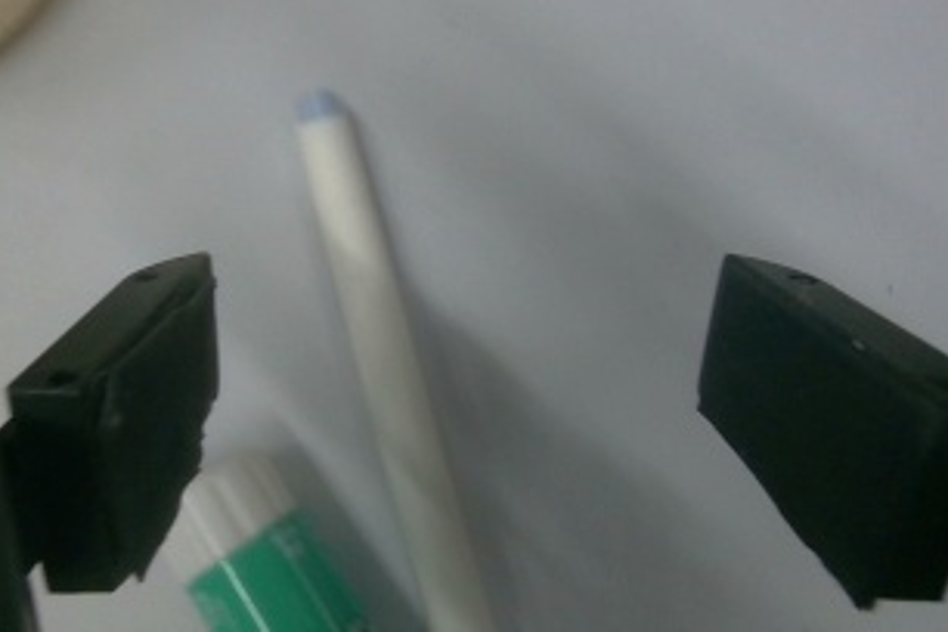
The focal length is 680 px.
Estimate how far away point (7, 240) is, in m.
0.161
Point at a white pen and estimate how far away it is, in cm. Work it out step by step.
Pixel: (382, 354)
Opposite edges: (360, 373), (417, 358)
Size in pixels = √((417 − 360)² + (373 − 358)²) = 59 px
True size ≈ 1.3 cm
Distance from the camera = focal length × true size ÷ size in pixels = 680 × 1.3 ÷ 59 = 15.0 cm
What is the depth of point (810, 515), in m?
0.075
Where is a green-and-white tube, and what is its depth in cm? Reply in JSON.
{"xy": [264, 565], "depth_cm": 12.0}
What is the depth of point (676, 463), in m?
0.143
